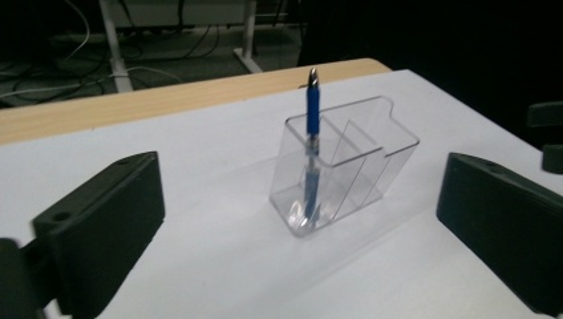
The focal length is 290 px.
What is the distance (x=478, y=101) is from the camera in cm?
100.4

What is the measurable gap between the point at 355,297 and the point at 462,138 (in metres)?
0.34

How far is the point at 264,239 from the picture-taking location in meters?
0.27

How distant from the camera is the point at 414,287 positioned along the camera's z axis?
26.4cm

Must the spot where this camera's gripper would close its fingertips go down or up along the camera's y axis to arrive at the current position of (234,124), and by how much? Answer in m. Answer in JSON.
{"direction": "up", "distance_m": 0.050}

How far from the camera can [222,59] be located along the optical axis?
1.81 meters

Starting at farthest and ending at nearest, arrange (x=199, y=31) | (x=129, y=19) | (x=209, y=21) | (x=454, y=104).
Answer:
(x=199, y=31), (x=209, y=21), (x=129, y=19), (x=454, y=104)

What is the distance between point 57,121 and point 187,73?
1361mm

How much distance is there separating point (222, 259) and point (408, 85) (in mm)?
489

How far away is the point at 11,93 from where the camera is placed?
4.184 feet

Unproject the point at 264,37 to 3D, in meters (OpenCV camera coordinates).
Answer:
(-0.122, -0.895, 2.112)

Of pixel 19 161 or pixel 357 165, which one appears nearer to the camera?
pixel 357 165

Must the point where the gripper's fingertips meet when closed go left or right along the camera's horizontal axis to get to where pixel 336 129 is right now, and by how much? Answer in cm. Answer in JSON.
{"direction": "right", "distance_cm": 4.1}

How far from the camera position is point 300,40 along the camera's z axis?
7.187 ft

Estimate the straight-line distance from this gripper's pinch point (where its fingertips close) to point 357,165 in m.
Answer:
0.13

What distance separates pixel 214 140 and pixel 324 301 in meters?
0.22

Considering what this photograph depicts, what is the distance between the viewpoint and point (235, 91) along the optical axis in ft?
1.58

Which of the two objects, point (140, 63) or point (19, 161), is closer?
point (19, 161)

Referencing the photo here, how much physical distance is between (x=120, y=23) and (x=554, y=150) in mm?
1617

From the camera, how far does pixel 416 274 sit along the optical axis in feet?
0.90

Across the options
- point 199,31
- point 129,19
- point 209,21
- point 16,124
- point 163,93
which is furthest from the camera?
point 199,31

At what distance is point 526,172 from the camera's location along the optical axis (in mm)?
423

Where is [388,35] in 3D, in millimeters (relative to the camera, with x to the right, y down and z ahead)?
(461, -537, 1238)

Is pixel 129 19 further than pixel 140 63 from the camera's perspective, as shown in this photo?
No

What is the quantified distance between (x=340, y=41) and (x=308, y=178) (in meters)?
1.25

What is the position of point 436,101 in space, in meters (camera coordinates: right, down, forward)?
(0.288, -0.108, 0.535)

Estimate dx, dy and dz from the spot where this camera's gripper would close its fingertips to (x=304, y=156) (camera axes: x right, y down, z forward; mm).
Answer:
(9, -5, 119)
